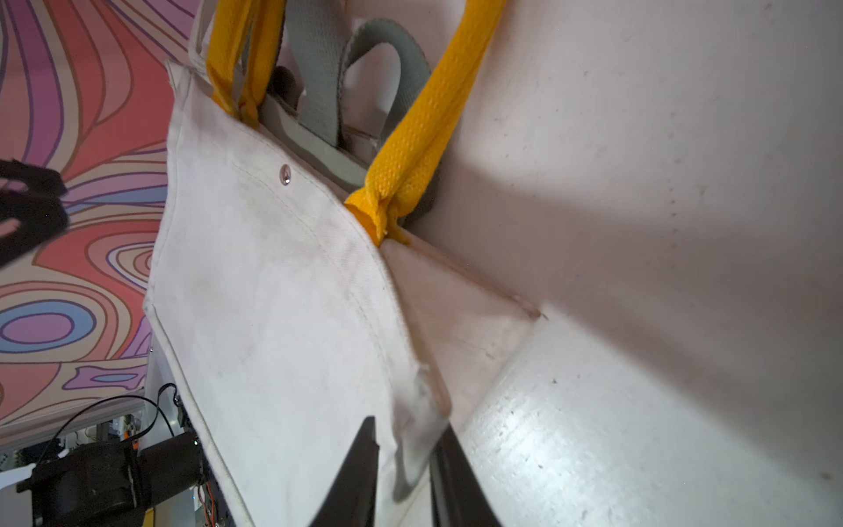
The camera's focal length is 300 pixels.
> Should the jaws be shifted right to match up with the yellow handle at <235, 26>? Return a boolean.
false
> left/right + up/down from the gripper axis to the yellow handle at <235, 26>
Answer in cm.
10 cm to the left, 13 cm up
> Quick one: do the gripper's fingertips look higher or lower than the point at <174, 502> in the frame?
higher
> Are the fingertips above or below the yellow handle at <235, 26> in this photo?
below
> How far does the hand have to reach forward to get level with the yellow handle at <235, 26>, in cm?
about 15 cm
